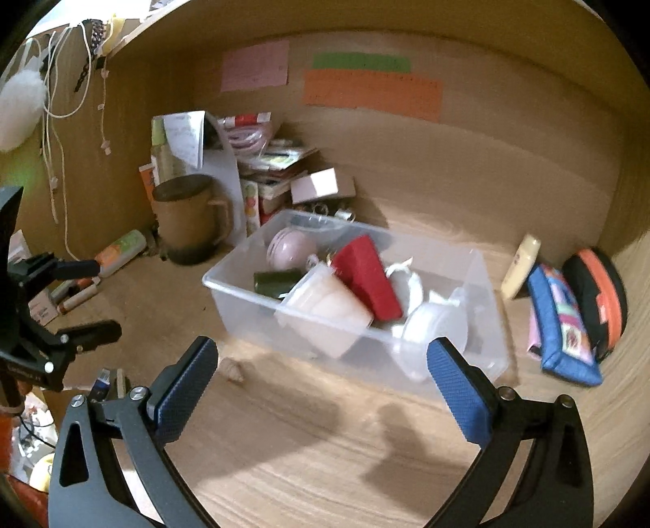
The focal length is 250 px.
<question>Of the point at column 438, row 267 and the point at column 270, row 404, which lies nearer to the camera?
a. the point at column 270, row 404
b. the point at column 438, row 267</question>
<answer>a</answer>
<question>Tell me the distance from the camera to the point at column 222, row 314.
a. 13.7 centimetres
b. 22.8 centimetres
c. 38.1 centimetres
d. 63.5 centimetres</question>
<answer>b</answer>
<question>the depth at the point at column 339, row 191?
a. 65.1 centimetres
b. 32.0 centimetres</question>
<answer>b</answer>
